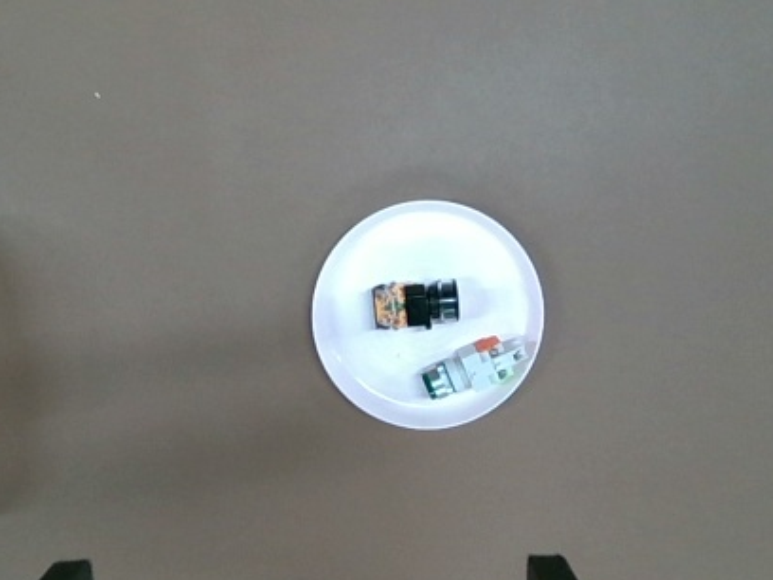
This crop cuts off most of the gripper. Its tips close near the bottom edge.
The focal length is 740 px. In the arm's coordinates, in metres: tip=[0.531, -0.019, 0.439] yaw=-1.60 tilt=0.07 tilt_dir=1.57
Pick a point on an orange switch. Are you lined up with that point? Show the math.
Orange switch: at (415, 306)
Where the gripper would land: (375, 317)
Gap right in the picture ≈ 0.032 m
Gap up in the picture ≈ 0.009 m
Picture right, in the arm's axes = (cos(yaw), sin(yaw)) = (cos(-1.60), sin(-1.60)) = (-0.029, -1.000)
Picture up, in the arm's axes = (-sin(yaw), cos(yaw)) = (1.000, -0.029)
Move = gap right × picture right + gap up × picture up = 0.032 × (-0.029, -1.000) + 0.009 × (1.000, -0.029) = (0.008, -0.032) m
New position = tip + move = (0.531, -0.019) + (0.008, -0.032) = (0.539, -0.051) m
Distance to move = √(0.008² + (-0.032)²) = 0.033 m
Lined up (within 0.02 m)? 0.033 ≥ 0.02, so no
